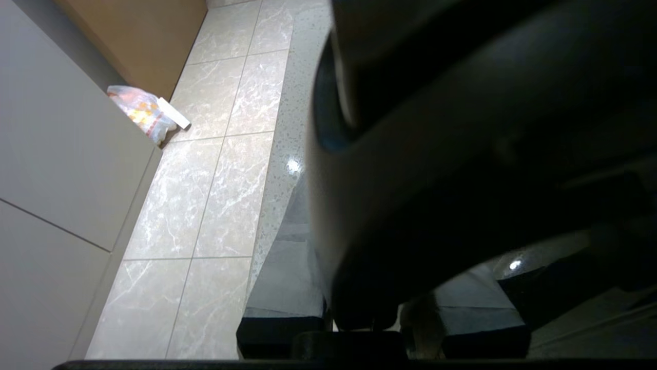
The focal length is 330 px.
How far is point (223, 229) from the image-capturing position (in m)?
1.40

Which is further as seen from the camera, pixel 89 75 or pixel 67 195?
pixel 89 75

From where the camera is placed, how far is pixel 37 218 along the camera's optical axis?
112.1 cm

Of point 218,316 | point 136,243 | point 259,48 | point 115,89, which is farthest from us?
point 259,48

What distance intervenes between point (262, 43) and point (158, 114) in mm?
789

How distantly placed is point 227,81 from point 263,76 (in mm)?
228

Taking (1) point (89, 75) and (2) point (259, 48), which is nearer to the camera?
(1) point (89, 75)

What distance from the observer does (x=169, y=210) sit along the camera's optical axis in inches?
59.83

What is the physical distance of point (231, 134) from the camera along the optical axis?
170.8cm

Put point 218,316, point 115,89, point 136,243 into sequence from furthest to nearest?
point 115,89 > point 136,243 > point 218,316

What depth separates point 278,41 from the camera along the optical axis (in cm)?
205.5

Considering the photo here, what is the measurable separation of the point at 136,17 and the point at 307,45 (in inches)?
74.92

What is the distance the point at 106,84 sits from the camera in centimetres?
166.1

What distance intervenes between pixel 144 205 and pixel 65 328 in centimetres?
56.9

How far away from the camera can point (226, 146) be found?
1.66 metres

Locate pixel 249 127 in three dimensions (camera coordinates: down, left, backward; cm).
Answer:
(-33.5, 40.7, -170.7)

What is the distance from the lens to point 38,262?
111.8 centimetres

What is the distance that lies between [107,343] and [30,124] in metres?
0.82

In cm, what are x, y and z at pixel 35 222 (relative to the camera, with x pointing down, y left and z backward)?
(9.7, 98.5, -111.5)

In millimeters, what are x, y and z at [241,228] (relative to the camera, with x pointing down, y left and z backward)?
(145, 361, -1377)

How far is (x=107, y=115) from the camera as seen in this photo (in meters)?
1.42

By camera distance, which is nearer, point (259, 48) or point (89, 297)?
point (89, 297)

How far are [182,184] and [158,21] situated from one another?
1.10 m
